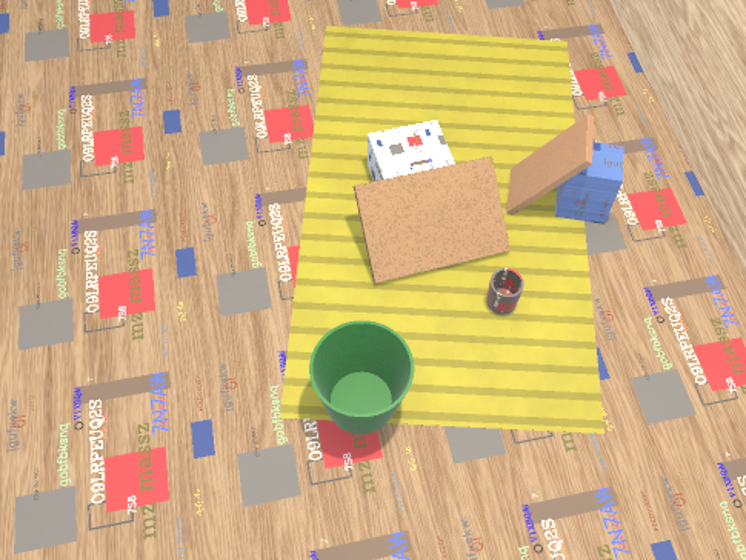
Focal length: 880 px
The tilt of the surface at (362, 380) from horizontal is 2°.
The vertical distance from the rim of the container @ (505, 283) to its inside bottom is 1.4 inches.
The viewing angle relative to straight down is 30°.
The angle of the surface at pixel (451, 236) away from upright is 53°.
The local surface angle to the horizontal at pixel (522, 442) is 0°.
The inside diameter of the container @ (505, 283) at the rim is 1.1 inches.
